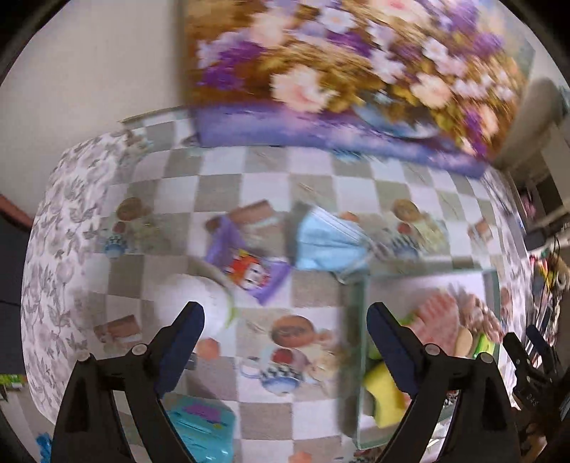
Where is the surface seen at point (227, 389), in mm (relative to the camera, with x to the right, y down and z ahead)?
(-67, 174, 215)

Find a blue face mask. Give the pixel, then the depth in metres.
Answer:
(328,246), 0.250 metres

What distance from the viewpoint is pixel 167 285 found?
0.151 metres

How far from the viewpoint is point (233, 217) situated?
27.9 cm

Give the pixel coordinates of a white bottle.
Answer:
(201,299)

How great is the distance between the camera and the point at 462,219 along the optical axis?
0.989 ft

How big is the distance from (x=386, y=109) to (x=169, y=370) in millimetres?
367

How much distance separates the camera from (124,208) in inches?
10.83

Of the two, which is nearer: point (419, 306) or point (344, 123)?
point (419, 306)

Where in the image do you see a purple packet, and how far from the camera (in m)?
(246, 264), 0.224 m

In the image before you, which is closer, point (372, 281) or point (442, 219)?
point (372, 281)

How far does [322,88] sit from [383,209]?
193mm

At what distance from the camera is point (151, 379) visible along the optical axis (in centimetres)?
5.4

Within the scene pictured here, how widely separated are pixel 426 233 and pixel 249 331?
292 mm

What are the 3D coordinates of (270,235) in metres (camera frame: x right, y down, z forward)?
(-0.017, -0.011, 0.274)

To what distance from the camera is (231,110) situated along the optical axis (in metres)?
0.260

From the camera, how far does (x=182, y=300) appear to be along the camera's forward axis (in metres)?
0.149

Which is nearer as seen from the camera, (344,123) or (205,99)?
(205,99)

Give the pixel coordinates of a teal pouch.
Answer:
(200, 435)

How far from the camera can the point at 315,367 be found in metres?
0.229

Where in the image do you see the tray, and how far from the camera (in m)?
[398,292], 0.256 m

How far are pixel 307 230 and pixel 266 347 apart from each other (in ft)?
0.477
